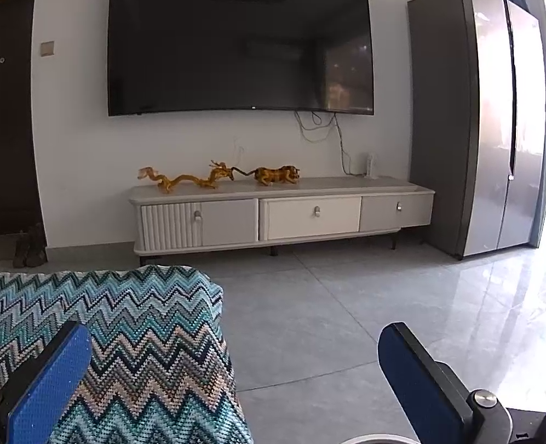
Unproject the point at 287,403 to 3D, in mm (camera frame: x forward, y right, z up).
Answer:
(867, 52, -514)

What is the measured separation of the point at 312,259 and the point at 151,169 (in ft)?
3.259

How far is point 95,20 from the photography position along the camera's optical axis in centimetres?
140.8

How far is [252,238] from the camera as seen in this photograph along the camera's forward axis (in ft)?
5.654

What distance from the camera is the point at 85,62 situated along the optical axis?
1465mm

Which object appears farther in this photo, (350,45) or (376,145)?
(376,145)

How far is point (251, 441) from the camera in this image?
29.6 centimetres

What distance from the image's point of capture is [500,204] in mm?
1817

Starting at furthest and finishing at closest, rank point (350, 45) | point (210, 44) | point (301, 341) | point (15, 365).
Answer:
point (350, 45), point (210, 44), point (301, 341), point (15, 365)

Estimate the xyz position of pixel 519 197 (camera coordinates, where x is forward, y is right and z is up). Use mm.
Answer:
(1875, 1723, 172)

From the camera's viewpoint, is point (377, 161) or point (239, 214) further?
point (377, 161)

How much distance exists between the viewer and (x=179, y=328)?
456 millimetres

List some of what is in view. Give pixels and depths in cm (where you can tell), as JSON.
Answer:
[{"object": "TV cabinet", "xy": [283, 216], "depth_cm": 174.6}, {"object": "grey fridge", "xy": [481, 118], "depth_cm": 158.5}, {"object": "large TV", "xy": [240, 41], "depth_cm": 163.5}, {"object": "zigzag cloth", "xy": [97, 348]}]

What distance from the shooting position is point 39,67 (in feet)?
4.566

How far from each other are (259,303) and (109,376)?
1.092 m

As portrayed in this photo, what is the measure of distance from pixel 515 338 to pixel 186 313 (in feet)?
4.429

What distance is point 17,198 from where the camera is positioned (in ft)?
6.645

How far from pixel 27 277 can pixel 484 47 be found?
7.436 feet
